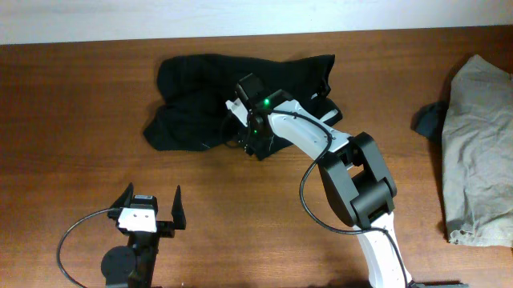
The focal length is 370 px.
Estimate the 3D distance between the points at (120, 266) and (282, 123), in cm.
36.2
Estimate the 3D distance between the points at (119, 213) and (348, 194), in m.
0.432
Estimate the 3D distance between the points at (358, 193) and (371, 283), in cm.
24.8
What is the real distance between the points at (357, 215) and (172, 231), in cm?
36.8
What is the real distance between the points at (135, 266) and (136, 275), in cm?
2.5
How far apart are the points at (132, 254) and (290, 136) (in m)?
0.336
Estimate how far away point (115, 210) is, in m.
0.701
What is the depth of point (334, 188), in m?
0.548
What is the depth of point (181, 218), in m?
0.719
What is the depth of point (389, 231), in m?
0.606
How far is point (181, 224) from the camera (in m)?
0.734
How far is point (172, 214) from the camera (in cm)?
70.3
